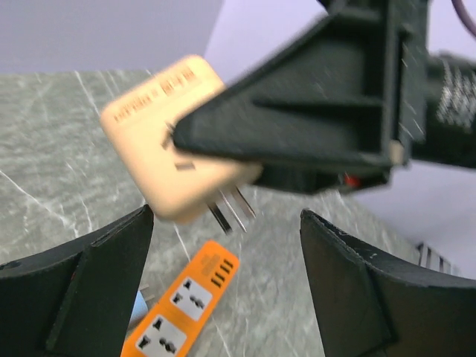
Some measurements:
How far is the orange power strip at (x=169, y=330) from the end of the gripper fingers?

approx. 17.0 cm

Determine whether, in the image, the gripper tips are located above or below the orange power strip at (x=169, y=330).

above

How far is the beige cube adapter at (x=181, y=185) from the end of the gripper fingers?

approx. 4.2 cm

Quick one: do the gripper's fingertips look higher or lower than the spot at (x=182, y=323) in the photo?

higher

